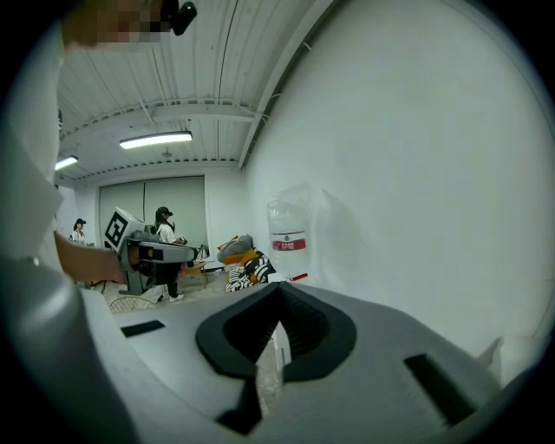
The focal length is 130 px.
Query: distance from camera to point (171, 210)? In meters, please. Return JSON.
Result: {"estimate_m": 2.72}
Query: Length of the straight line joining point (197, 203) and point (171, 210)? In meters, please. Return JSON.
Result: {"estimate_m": 0.69}
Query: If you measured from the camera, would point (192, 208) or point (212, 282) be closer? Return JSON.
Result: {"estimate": "point (212, 282)"}
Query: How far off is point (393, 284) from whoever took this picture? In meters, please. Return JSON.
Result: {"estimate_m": 0.44}
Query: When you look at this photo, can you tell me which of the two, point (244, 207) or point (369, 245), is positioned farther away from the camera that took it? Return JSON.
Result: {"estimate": "point (244, 207)"}
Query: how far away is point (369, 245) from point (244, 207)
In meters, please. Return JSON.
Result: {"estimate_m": 3.15}
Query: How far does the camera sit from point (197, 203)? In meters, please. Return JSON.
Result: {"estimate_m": 3.00}
